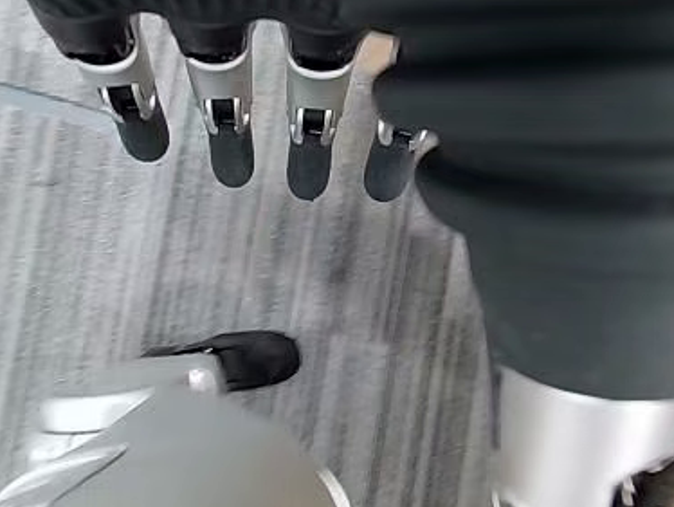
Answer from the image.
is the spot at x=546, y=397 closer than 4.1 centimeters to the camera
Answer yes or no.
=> No.
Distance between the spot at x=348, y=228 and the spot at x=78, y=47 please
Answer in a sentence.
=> That's roughly 55 centimeters.
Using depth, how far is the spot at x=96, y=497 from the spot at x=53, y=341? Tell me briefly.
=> About 50 centimeters apart.
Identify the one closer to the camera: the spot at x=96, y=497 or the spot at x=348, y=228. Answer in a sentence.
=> It looks like the spot at x=96, y=497 is nearer.
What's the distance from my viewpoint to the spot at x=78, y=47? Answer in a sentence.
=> I'd estimate 12 centimeters.
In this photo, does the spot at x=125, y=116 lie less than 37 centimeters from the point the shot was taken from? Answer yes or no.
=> Yes.
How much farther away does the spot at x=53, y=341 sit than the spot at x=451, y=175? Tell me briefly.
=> About 49 centimeters further away.
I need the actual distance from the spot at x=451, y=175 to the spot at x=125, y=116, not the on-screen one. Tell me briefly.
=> Looks like 12 centimeters.
